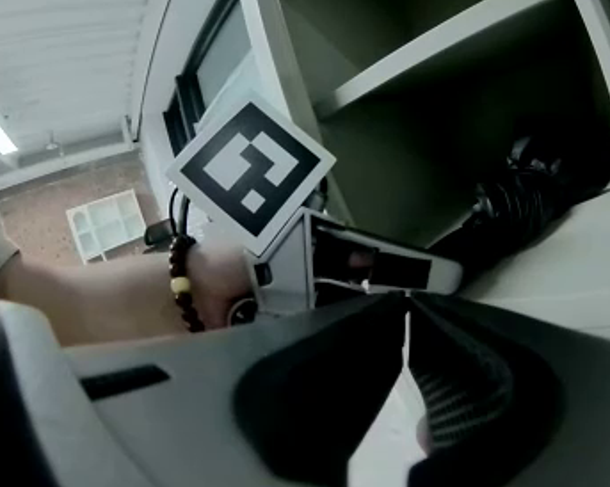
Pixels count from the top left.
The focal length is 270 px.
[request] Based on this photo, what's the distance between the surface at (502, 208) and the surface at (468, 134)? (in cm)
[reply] Just about 35.1 centimetres.
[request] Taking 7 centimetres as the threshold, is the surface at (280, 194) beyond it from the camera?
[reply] Yep.
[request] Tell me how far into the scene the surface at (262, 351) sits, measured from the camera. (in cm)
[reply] That's 7.1 centimetres.
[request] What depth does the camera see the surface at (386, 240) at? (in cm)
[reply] It's 15.7 centimetres away.
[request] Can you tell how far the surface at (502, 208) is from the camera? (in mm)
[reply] The surface at (502, 208) sits about 191 millimetres away.
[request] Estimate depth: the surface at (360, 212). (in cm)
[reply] Its depth is about 30.5 centimetres.
